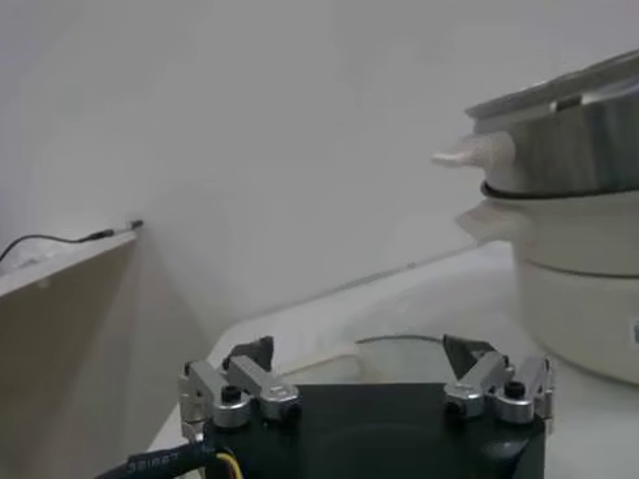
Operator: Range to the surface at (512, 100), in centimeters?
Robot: It's about 28.7 cm away.
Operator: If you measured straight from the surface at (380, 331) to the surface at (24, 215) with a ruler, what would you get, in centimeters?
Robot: About 63.6 cm apart.
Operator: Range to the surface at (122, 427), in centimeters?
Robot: Approximately 82.0 cm.
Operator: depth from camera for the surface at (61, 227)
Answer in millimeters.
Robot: Depth: 742 mm.
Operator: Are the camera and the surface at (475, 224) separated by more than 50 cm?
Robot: nope
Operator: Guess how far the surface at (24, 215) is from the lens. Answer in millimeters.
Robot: 741 mm, roughly.
